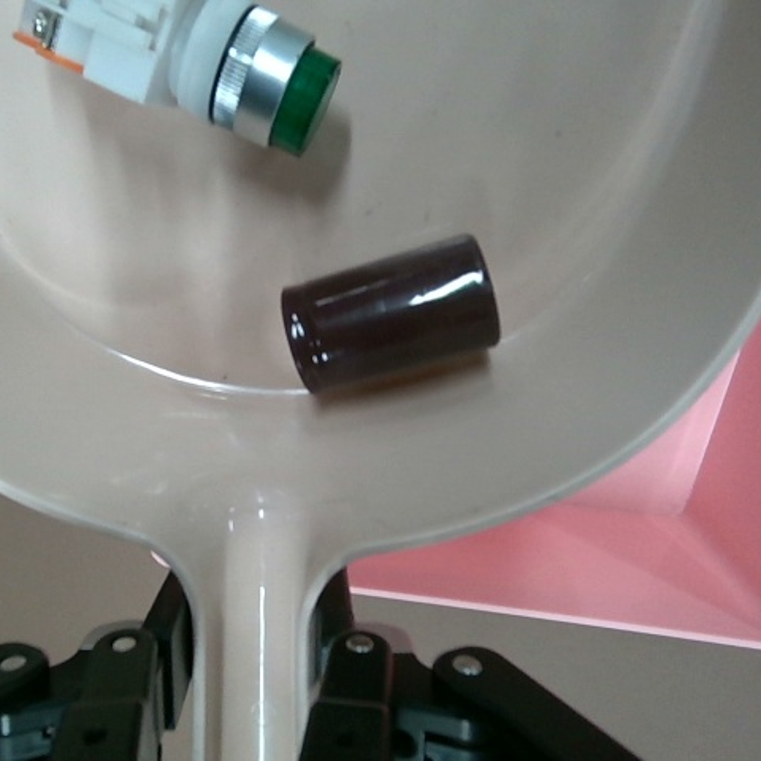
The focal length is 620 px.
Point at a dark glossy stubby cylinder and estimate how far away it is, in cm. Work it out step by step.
Pixel: (411, 309)
Endpoints: (291, 344), (492, 287)
Apparent span = sqrt((492 - 291)^2 + (344 - 287)^2) = 209 px
Physical span ≈ 5.8 cm
Distance = focal length * physical span / apparent span = 620 * 5.8 / 209 = 17.2 cm
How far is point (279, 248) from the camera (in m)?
0.187
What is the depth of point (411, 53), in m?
0.162
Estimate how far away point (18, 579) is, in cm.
46.6
